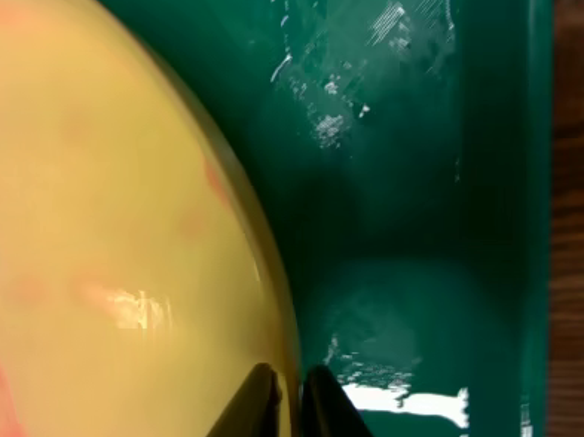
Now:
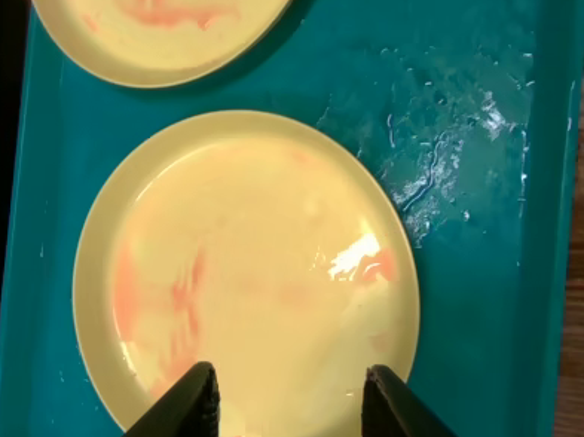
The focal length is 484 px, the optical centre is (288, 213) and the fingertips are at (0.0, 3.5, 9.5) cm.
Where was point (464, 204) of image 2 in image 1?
[355, 90]
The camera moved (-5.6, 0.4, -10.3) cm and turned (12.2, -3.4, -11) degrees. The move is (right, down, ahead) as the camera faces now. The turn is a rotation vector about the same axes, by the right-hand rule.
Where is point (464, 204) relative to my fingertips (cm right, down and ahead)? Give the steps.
Same point in image 1: (355, 90)
Lens distortion: small
Corrected for the turn = (355, 90) rotated by (-12.2, 3.4, 11) degrees = (394, 212)
Shift in x = 394 - 464 = -70 px
Pixels from centre = 394 - 288 = 106 px
Depth = (focal length · move right - pixels from centre · move ahead) / shift = (484 · (-5.6) - 106 · (-10.3)) / (-70) = (-2710.4 - (-1091.8)) / (-70) = -1618.6 / (-70) = 23.1 cm
Right of the camera = (x - centre x) · depth / focal length = (464 - 288) · 23.1 / 484 = 8.4 cm
Down from the camera = (y - centre y) · depth / focal length = (204 - 213) · 23.1 / 484 = -0.4 cm
Offset = (right, down, depth) - fingertips = (8.4, -0.4, 23.1) - (0.0, 3.5, 9.5) = (8.4, -3.9, 13.6) cm
Between the fingers? no
